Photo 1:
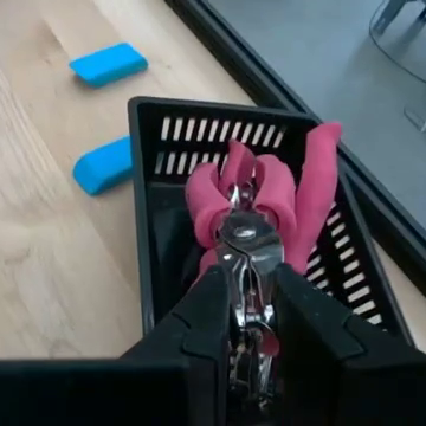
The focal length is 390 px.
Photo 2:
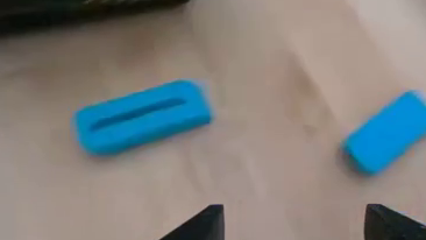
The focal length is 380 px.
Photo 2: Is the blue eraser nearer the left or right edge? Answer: Left.
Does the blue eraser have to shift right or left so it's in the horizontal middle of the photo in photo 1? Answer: Right.
